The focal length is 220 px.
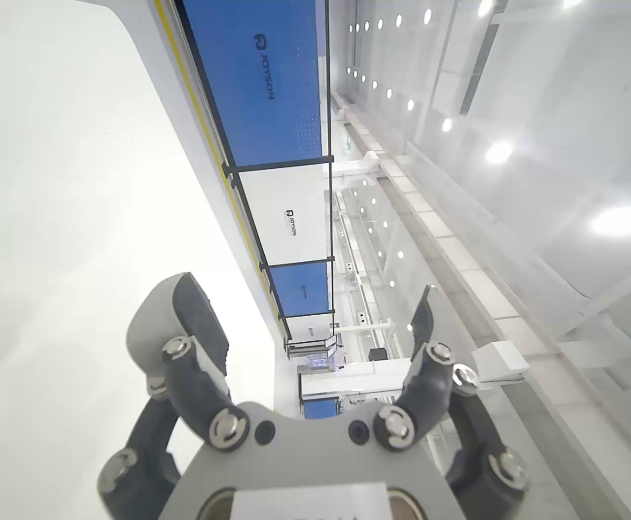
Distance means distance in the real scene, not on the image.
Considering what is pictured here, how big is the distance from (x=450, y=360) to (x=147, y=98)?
1.301 ft

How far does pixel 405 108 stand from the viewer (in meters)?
4.40

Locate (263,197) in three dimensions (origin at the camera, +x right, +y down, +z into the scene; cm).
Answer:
(-36.6, -55.2, 187.6)

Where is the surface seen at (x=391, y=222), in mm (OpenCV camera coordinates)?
(1877, -866, 4844)

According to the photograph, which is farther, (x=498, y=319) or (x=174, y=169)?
(x=498, y=319)

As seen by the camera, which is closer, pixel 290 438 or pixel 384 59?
pixel 290 438

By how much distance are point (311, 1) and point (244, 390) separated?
69.23 inches

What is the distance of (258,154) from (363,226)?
4647 millimetres

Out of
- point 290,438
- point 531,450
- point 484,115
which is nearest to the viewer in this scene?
point 290,438

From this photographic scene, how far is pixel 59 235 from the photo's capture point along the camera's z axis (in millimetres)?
169

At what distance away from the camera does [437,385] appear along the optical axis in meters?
0.07

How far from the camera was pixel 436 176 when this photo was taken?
3844mm

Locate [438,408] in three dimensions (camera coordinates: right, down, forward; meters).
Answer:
(0.039, 0.043, 0.065)

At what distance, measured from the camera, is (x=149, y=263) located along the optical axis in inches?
10.40

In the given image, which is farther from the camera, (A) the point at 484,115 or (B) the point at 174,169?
(A) the point at 484,115

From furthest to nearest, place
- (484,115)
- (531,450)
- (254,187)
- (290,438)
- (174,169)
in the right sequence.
(484,115)
(531,450)
(254,187)
(174,169)
(290,438)

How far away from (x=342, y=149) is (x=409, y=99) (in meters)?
1.89

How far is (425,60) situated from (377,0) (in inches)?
100.10

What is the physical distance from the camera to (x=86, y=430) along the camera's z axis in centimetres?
18.5

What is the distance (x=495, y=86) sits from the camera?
2.69 meters

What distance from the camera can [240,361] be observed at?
58.7 cm

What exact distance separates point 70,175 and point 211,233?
10.36 inches

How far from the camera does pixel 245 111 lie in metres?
1.45
